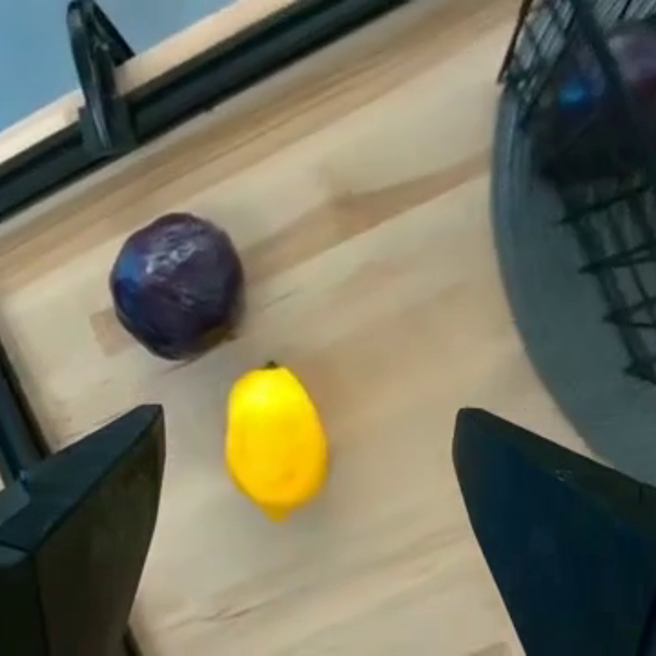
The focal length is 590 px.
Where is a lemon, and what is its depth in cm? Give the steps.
Pixel: (276, 438)
Endpoints: (244, 372), (300, 507)
Span in pixels = √((300 − 244)² + (507 − 372)²) = 146 px
Physical span ≈ 6.5 cm
Depth = focal length × physical span / span in pixels = 590 × 6.5 / 146 = 26.3 cm
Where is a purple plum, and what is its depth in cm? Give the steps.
Pixel: (175, 288)
Endpoints: (119, 322), (236, 251)
Span in pixels = √((236 − 119)² + (322 − 251)²) = 137 px
Physical span ≈ 6.2 cm
Depth = focal length × physical span / span in pixels = 590 × 6.2 / 137 = 26.7 cm
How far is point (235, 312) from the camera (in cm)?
26.9
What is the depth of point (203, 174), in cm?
31.0
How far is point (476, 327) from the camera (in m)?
0.291
